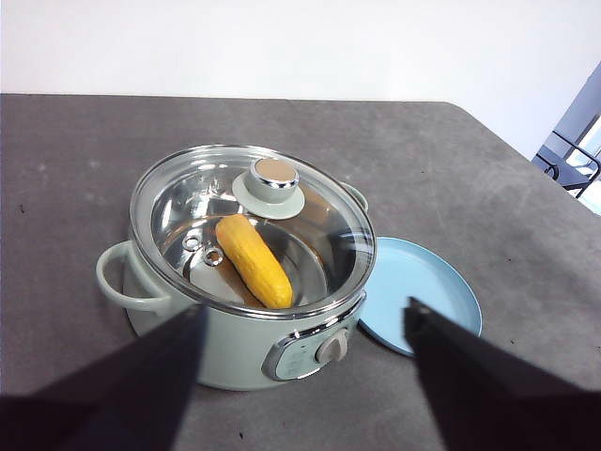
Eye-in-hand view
Is the gap between the camera and the corn at (252, 260) smaller than 81 centimetres? (Y/N)
Answer:
Y
What's nearer the camera in this picture, pixel (67, 46) or pixel (249, 355)?
Answer:
Pixel (249, 355)
The round knob at (269, 179) — depth?
Answer:
Around 38.0 centimetres
Find the distance between pixel (9, 264) and the camera.
Answer:
Around 46.1 centimetres
Guess how far pixel (388, 253) is from the lens.
Answer:
Around 63.3 centimetres
Is pixel (152, 19) set back farther from the camera than pixel (337, 157)? (Y/N)
Answer:
N
